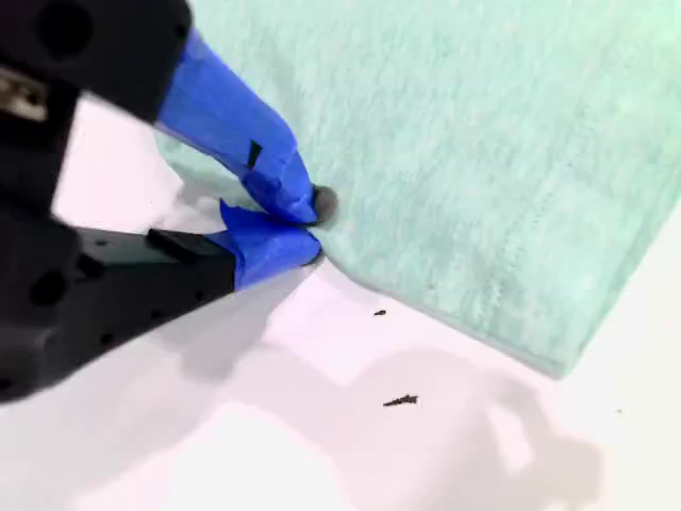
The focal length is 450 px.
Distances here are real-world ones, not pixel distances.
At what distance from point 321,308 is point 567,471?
79mm

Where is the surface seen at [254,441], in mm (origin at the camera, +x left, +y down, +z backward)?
(32, 63, -137)

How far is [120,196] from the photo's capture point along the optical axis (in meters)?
0.162

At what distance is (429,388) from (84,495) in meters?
0.110

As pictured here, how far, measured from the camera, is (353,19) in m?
0.144

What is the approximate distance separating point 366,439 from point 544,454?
0.046m

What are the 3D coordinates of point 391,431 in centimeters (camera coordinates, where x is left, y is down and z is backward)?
(-0.7, 5.7, -12.8)

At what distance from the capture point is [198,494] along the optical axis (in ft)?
0.442

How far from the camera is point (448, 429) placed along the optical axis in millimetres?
125

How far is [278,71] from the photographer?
145 millimetres

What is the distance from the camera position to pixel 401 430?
0.128 meters

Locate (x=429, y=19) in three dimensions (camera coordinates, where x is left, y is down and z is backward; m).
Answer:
(-0.019, -0.074, -0.138)

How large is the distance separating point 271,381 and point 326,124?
8.8 centimetres

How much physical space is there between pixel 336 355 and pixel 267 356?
0.85 inches

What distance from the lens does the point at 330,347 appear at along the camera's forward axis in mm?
138

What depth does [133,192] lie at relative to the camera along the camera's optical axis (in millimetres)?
162

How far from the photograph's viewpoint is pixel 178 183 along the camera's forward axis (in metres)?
0.159

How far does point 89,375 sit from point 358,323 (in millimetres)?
89
